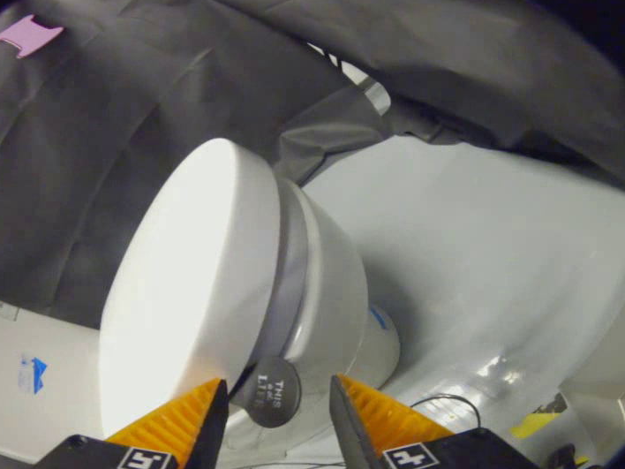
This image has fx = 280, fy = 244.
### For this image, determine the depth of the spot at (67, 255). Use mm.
roughly 727 millimetres

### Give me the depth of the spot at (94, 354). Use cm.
roughly 37 centimetres

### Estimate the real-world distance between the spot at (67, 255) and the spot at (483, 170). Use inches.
roughly 50 inches

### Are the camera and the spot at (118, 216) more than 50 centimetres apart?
yes

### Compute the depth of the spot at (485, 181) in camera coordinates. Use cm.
roughly 52 centimetres

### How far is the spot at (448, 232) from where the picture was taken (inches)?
roughly 21 inches

